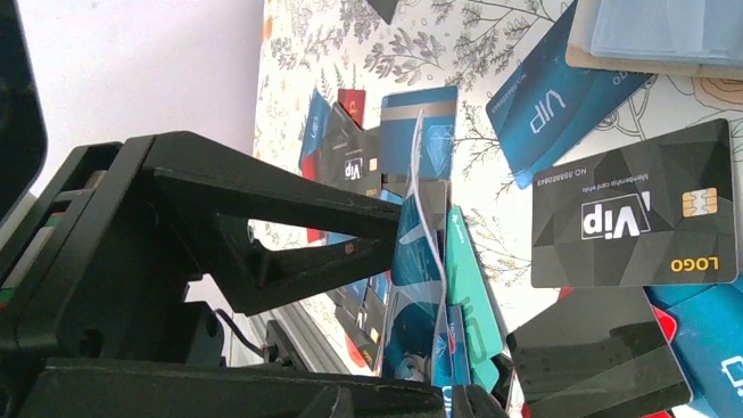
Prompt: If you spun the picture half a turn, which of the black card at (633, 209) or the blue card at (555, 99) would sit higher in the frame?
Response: the black card

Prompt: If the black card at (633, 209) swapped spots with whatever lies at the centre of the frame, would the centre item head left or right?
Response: right

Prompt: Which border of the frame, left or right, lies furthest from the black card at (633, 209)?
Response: left

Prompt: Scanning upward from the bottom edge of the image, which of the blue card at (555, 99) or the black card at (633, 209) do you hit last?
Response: the blue card

